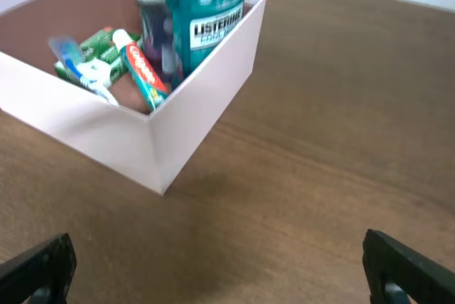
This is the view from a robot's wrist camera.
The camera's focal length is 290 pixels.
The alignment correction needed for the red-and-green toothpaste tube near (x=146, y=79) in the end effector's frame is 6.5 cm left and 1.3 cm up.
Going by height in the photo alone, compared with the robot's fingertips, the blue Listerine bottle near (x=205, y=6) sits higher.
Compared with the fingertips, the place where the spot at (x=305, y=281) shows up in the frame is lower.
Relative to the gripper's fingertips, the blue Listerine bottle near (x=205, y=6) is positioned 0.5 cm left, 7.6 cm up and 16.0 cm forward.
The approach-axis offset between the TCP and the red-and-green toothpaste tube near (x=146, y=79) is 20.7 cm.
